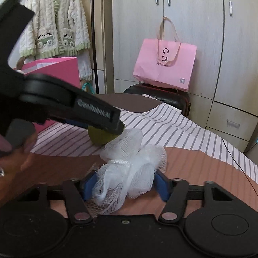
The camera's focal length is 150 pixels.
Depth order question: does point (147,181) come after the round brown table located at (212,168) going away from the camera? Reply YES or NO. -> NO
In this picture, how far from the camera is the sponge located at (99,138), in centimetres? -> 19.3 centimetres
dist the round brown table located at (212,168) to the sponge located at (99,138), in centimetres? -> 16.0 centimetres
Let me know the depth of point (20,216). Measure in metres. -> 0.043 metres
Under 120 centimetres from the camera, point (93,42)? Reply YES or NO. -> YES
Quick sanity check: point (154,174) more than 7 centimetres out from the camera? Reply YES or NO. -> YES
